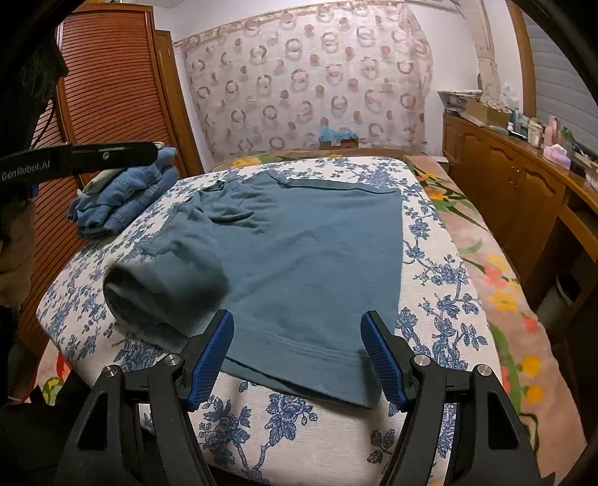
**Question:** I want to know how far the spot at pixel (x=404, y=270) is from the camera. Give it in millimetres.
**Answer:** Its depth is about 189 millimetres.

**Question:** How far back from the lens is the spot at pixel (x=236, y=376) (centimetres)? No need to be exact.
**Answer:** About 14 centimetres.

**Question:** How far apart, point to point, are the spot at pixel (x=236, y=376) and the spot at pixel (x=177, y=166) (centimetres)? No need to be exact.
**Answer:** Just about 145 centimetres.

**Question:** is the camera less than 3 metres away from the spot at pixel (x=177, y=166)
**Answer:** Yep

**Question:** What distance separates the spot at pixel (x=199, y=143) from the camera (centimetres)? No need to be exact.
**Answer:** 205 centimetres or so.

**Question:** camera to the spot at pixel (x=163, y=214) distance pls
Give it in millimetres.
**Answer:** Looks like 355 millimetres.

